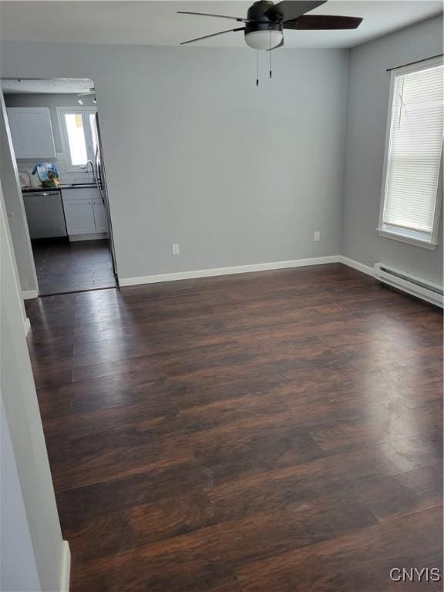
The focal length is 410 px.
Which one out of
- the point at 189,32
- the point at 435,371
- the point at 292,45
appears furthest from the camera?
the point at 292,45

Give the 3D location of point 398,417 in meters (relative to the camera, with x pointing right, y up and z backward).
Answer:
(1.02, -0.70, -2.35)

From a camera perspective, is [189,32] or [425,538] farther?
[189,32]

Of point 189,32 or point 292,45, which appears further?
point 292,45

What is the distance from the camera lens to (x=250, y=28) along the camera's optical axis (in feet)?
8.02

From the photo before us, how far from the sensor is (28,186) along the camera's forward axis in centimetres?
729

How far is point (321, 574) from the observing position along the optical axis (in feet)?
4.90

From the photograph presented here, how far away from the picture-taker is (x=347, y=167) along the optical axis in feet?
17.0

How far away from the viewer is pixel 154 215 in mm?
4730

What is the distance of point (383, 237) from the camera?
464cm

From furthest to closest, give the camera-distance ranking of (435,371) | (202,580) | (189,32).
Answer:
(189,32) > (435,371) > (202,580)

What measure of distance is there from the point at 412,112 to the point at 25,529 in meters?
4.48

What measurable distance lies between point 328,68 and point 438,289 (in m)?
2.88

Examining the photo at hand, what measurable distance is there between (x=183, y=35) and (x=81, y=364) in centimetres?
312

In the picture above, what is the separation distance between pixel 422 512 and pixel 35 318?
11.7 feet

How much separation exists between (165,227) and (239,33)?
6.87 feet

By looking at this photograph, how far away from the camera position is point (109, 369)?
298 centimetres

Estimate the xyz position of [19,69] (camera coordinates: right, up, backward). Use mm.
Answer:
(-1934, 2162, -3906)

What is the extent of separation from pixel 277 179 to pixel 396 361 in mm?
2858

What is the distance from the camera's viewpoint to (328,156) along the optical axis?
16.8 feet

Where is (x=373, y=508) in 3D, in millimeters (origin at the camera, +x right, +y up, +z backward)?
(654, -917, -1766)

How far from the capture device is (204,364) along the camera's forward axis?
3006 mm

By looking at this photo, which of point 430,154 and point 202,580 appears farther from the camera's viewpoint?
point 430,154
